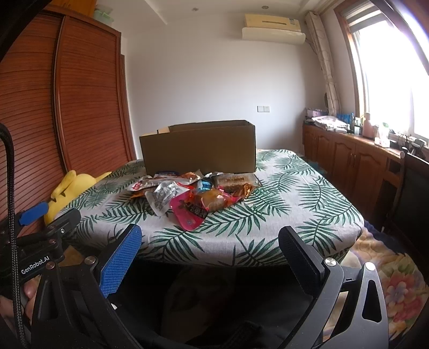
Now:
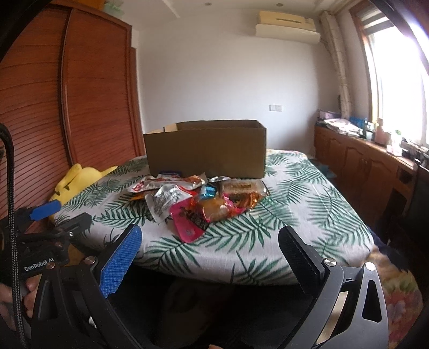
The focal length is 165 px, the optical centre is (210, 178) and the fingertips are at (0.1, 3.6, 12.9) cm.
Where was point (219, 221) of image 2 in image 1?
[217, 211]
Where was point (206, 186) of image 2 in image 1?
[202, 181]
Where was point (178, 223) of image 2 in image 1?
[178, 215]
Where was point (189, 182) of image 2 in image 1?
[185, 179]
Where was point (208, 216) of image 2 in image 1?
[207, 205]
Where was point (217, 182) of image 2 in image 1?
[212, 177]
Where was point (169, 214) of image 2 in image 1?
[169, 207]
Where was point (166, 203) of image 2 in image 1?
[166, 198]
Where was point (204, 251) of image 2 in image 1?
[205, 237]
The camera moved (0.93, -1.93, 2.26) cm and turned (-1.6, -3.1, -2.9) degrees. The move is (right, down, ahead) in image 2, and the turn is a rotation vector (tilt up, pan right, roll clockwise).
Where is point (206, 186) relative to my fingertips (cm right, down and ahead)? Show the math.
Match in image 1: (202, 181)
Lens distortion: small
Without the rotation = (202, 181) rotated by (1.6, 3.1, 2.9) degrees = (211, 176)
Shift in y = 176 - 186 = -10 px
Pixels from centre = 176 - 178 = -2 px
Depth = (focal length * move down - pixels from centre * move ahead) / shift = (165 * (-1.93) - (-2) * 2.26) / (-10) = (-318.45 - (-4.52)) / (-10) = -313.93 / (-10) = 31.4 cm
Right of the camera = (x - centre x) * depth / focal length = (206 - 210) * 31.4 / 165 = -0.8 cm
Down from the camera = (y - centre y) * depth / focal length = (186 - 178) * 31.4 / 165 = 1.5 cm
From the fingertips = (right, down, depth) - fingertips = (-0.8, 1.5, 31.4) - (0.1, 3.6, 12.9) = (-0.9, -2.1, 18.5) cm
Between the fingers? no
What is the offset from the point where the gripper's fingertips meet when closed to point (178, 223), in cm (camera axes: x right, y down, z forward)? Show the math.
Match in image 1: (178, 215)
Lens distortion: too large to triangulate
Estimated depth ~ 24.4 cm
Right of the camera ~ -4.9 cm
Down from the camera ~ 6.9 cm
From the fingertips = (right, down, depth) - fingertips = (-4.9, 6.9, 24.4) - (0.1, 3.6, 12.9) = (-5.0, 3.3, 11.5) cm
Between the fingers? no
